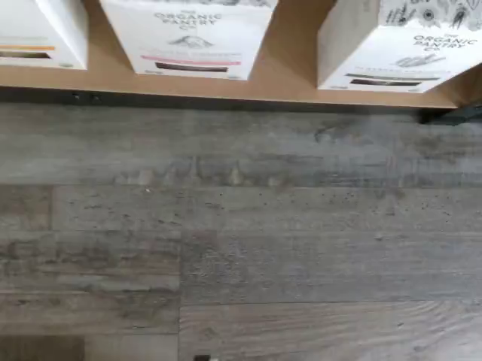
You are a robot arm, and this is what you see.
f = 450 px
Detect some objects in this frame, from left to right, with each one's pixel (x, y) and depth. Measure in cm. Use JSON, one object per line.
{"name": "white cardboard box", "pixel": [40, 33], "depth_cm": 38.0}
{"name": "white cardboard box", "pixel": [223, 39], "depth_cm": 37.3}
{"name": "brown wooden shelf", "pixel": [285, 70], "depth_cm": 50.1}
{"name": "white cardboard box", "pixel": [401, 46], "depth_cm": 36.1}

